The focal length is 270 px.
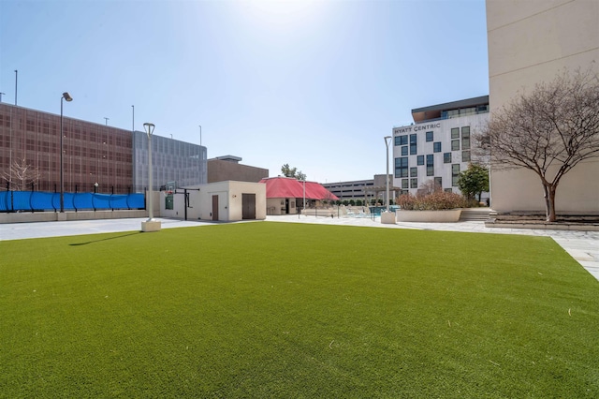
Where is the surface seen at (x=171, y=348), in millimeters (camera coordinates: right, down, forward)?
(-1353, 1581, 2873)

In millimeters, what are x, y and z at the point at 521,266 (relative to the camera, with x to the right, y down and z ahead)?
(5292, 1593, 6457)

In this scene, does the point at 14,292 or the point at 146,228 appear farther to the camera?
the point at 146,228

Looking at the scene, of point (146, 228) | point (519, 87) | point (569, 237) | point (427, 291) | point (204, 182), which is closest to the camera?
point (427, 291)

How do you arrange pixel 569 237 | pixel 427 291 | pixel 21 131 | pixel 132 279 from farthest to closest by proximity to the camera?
pixel 21 131
pixel 569 237
pixel 132 279
pixel 427 291

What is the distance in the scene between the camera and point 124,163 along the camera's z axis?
6022cm

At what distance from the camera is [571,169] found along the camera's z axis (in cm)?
1752

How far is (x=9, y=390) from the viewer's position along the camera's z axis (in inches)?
88.7

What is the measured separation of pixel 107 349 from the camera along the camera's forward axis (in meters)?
2.87

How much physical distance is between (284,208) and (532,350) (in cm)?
3697

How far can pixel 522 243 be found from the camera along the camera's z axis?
9.79 m

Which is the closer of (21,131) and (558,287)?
(558,287)

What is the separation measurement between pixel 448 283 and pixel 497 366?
280 centimetres

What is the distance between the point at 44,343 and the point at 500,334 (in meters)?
5.15

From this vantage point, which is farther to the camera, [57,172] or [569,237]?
[57,172]

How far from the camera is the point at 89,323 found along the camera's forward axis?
3.52 metres

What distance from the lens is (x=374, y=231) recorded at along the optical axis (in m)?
14.6

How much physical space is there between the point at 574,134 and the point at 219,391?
67.8 feet

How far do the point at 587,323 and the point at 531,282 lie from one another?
1.92 metres

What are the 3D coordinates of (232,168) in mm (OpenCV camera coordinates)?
(-19338, -9061, 78375)

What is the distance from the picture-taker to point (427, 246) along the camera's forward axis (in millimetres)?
9484

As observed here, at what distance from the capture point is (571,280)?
5242 mm

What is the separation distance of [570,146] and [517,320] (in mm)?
17550
